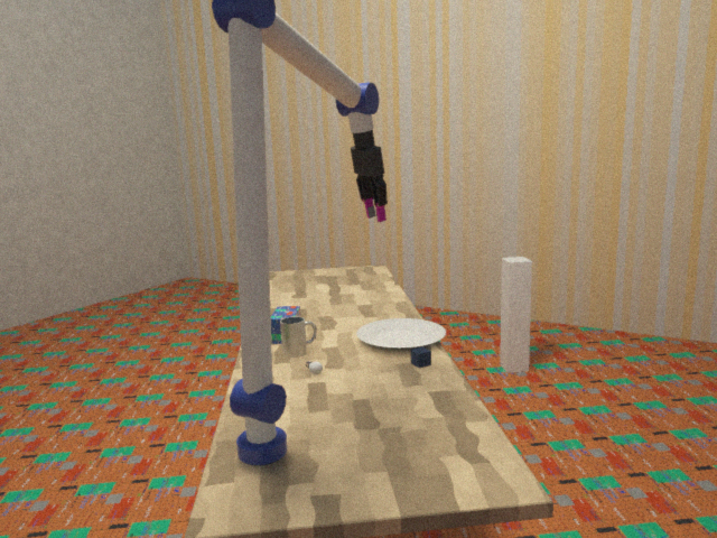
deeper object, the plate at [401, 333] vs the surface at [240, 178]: plate at [401, 333]
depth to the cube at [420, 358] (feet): 4.7
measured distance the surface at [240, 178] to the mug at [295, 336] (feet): 2.2
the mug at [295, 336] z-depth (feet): 5.0
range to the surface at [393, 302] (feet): 6.6
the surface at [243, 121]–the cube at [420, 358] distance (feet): 2.5
